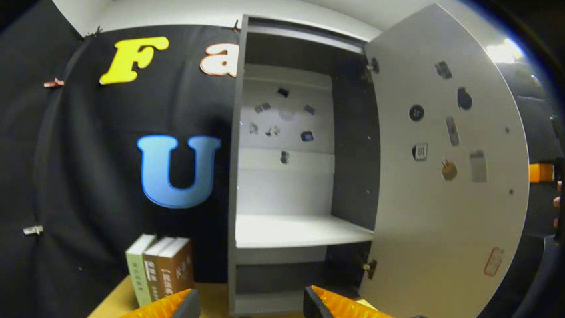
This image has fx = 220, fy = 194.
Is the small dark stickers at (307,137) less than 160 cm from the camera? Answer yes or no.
yes
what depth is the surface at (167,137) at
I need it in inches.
Close to 27.6 in.
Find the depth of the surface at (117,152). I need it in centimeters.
Looks like 61.4 cm.
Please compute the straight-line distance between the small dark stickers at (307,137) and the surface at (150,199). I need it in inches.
It's about 24.5 in.
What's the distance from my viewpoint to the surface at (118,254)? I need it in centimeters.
55.8 cm from the camera.
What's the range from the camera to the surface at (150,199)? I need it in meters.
It's 0.645 m away.
